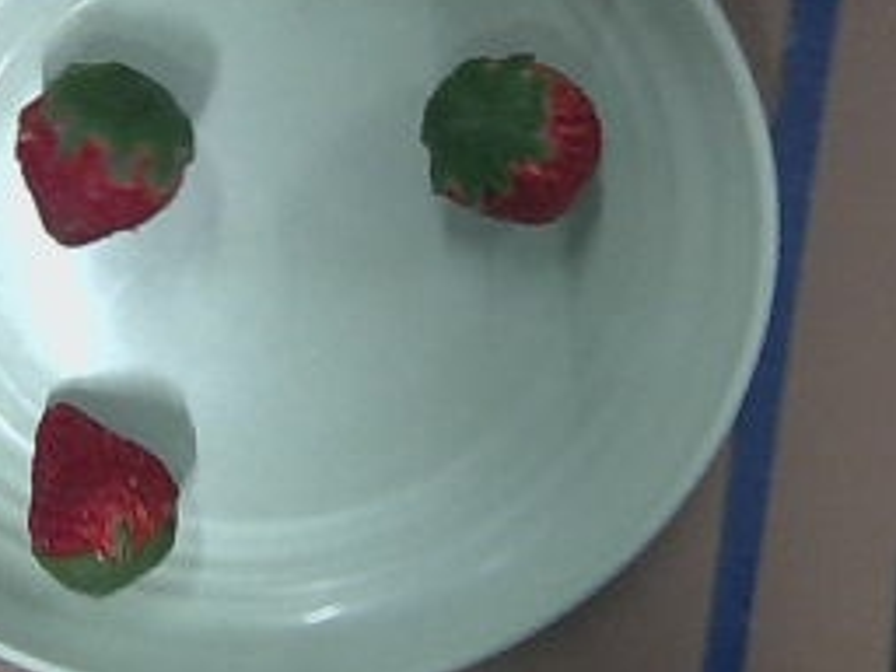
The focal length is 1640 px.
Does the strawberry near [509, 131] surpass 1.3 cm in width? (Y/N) Y
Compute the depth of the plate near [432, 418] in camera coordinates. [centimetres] roughly 34.2 cm
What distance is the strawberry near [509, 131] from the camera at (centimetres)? roughly 29.2 cm
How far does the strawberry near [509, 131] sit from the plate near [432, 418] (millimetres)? roughly 78 mm
